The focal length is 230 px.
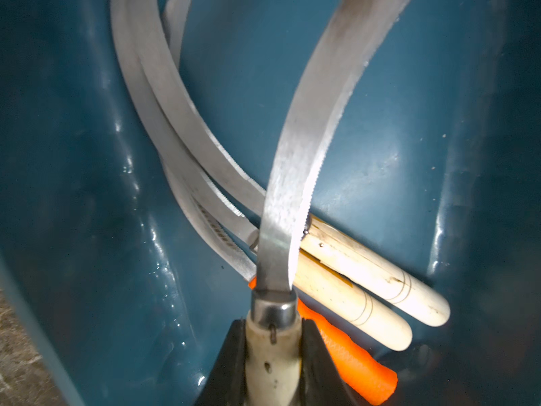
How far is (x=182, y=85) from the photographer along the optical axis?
0.12 meters

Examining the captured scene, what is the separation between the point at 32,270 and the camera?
89mm

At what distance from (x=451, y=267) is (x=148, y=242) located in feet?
0.70

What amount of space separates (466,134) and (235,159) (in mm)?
144

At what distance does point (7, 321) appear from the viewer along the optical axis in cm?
18.0

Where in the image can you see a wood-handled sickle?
[302,140]

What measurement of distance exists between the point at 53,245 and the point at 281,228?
99mm

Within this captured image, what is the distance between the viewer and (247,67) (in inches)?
4.81

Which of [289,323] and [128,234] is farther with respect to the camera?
[128,234]

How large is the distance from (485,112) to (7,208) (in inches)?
9.29

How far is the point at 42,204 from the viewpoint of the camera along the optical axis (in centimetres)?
9.3

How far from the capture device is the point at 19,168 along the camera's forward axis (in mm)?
85

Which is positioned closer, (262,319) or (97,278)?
(262,319)

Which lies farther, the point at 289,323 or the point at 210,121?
the point at 210,121

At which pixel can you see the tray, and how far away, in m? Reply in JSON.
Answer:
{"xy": [407, 175], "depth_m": 0.146}

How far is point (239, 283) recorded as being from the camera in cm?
16.8

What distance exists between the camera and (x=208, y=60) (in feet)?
0.39

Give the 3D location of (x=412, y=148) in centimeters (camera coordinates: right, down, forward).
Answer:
(8.9, -3.2, 14.0)

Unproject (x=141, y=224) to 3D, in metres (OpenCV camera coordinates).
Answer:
(-0.082, 0.013, 0.145)
